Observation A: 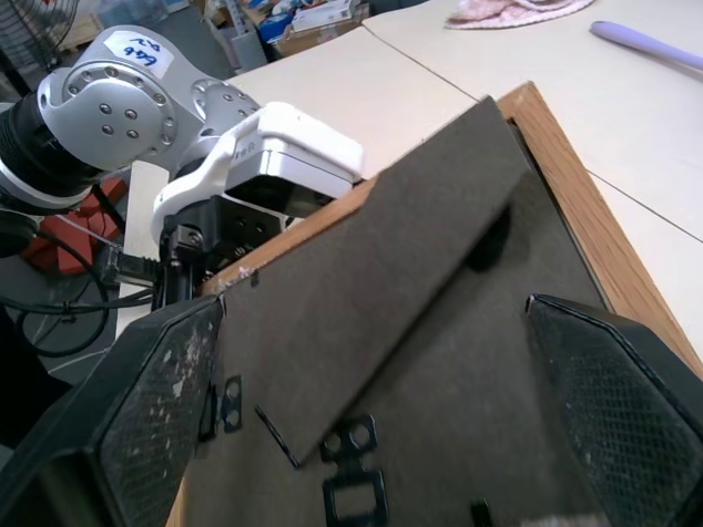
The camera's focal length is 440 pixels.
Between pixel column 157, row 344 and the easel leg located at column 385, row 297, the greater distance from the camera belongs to the easel leg located at column 385, row 297.
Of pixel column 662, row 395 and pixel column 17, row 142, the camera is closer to pixel column 662, row 395.
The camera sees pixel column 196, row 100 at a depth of 23.2 centimetres.
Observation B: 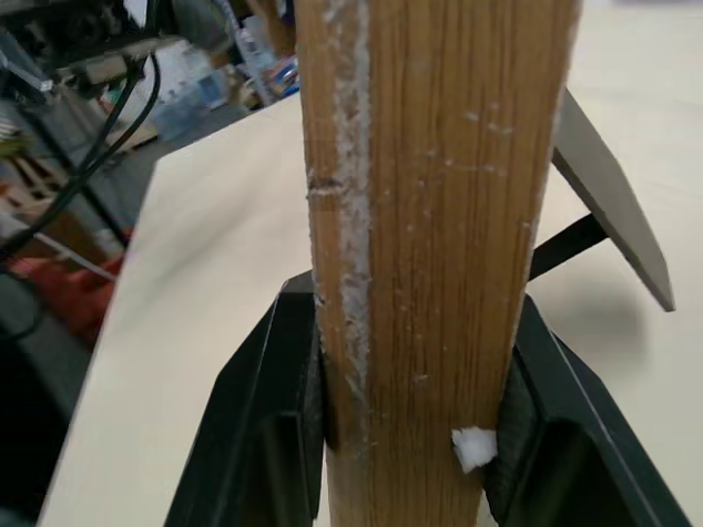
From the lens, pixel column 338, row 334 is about 6.1 centimetres away.
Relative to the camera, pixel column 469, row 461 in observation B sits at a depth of 6.6 centimetres.
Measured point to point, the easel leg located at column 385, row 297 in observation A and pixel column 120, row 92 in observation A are 17.6 centimetres apart.
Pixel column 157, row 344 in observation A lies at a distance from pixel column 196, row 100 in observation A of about 19.7 centimetres.
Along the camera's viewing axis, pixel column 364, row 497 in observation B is 7.2 centimetres out.
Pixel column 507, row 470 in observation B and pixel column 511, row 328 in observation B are 2.1 centimetres apart.
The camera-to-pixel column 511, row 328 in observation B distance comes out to 6.1 centimetres.
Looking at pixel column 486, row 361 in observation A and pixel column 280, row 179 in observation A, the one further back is pixel column 280, row 179 in observation A.
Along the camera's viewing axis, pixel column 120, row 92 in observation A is 20.9 centimetres out.
